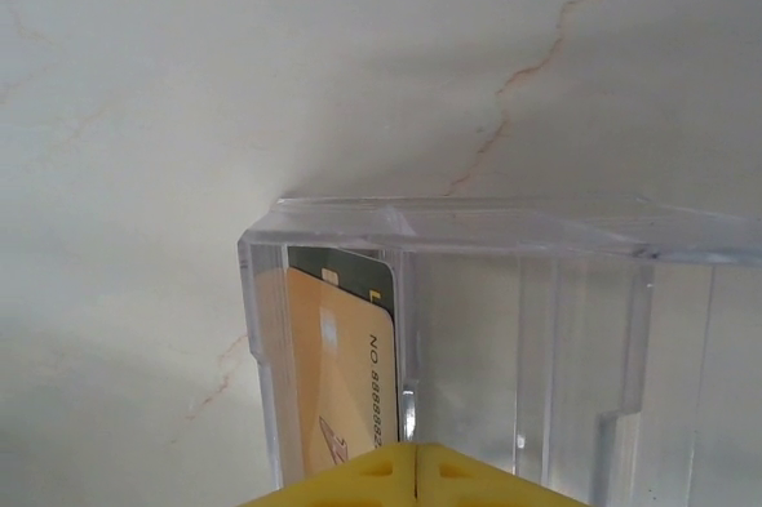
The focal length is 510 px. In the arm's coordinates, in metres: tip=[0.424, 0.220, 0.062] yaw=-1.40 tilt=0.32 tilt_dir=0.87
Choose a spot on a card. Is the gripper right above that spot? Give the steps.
Card: pixel (342, 330)
Spot straight below the gripper: (452, 375)
Error right in the picture ≈ -0.019 m
Error up in the picture ≈ 0.020 m
Picture right, in the arm's axes = (cos(yaw), sin(yaw)) = (cos(-1.40), sin(-1.40)) = (0.170, -0.985)
Picture up, in the arm's axes = (-sin(yaw), cos(yaw)) = (0.985, 0.170)
Move = error right × picture right + error up × picture up = -0.019 × (0.170, -0.985) + 0.020 × (0.985, 0.170) = (0.016, 0.022) m
New position = tip + move = (0.424, 0.220) + (0.016, 0.022) = (0.440, 0.242) m
Distance to move = √(0.016² + 0.022²) = 0.027 m
Lined up (within 0.02 m)? 0.027 ≥ 0.02, so no
